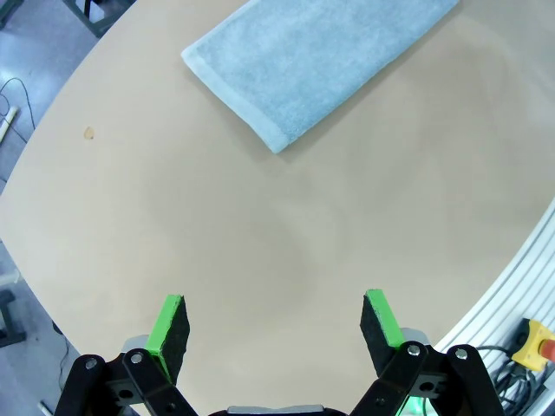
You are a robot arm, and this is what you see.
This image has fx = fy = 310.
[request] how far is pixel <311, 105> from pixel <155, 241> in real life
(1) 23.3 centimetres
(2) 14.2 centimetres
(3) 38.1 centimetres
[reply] (1) 23.3 centimetres
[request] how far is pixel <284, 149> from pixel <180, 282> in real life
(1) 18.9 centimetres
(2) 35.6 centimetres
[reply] (1) 18.9 centimetres
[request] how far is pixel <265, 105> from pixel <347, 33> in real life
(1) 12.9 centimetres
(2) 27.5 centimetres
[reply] (1) 12.9 centimetres
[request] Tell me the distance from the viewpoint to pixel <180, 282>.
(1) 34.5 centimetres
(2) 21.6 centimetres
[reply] (1) 34.5 centimetres
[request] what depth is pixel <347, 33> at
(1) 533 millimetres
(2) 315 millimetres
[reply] (2) 315 millimetres
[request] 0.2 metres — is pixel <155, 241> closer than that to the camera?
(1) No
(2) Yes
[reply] (1) No
